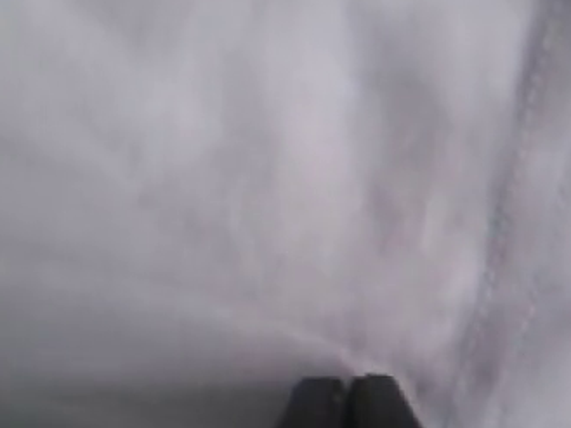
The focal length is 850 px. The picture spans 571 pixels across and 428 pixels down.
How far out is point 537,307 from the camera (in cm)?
11.8

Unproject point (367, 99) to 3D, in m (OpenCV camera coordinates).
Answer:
(0.011, -0.016, 0.120)

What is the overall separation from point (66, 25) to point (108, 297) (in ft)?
0.124

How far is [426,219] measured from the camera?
0.392 feet

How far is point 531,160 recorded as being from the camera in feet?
0.386

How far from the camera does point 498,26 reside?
119 millimetres

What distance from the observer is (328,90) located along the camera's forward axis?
119 millimetres

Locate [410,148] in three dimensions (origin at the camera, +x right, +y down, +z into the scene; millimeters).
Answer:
(18, -9, 120)

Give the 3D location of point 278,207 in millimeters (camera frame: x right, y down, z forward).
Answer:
(-1, -1, 120)

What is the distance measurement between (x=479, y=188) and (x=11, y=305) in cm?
6.8

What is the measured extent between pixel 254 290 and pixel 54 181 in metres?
0.031

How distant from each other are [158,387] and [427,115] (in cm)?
5.5

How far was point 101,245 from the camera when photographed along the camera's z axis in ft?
0.398

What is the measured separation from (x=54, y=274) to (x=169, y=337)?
1.8cm

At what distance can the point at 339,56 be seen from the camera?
119 millimetres

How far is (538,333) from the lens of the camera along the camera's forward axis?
0.119m

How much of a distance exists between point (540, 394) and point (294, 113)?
0.053m

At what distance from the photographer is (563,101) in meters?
0.118
